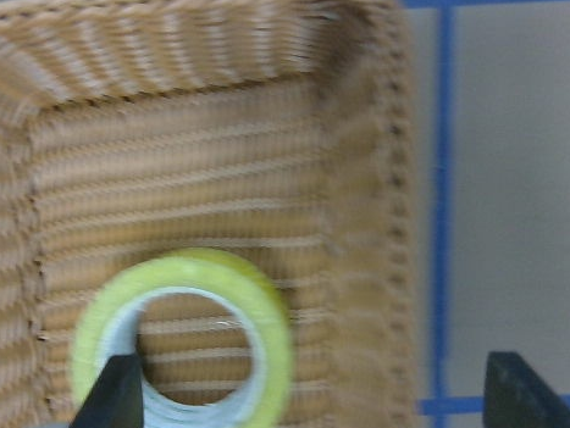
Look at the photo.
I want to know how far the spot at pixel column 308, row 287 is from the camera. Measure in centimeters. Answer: 33.0 cm
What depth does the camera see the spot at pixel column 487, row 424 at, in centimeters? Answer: 14.3 cm
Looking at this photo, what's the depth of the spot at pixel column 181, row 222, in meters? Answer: 0.332 m
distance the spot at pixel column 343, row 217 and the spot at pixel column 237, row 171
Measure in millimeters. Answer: 68 mm
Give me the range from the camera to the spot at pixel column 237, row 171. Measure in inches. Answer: 13.0 in
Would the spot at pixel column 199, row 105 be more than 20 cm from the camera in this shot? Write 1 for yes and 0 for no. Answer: 1
